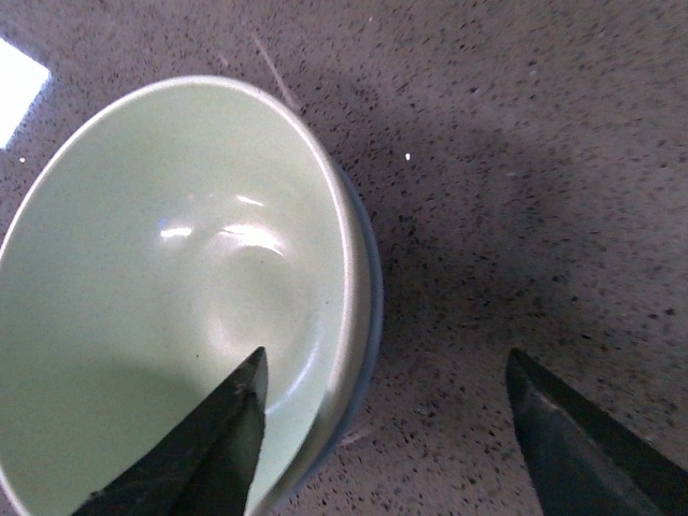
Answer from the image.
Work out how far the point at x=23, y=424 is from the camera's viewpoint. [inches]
5.4
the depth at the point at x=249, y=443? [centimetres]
8.5
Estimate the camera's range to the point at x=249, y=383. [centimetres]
8.4
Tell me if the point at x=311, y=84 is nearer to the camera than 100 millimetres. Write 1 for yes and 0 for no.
0
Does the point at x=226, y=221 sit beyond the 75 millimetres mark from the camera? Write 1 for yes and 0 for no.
1
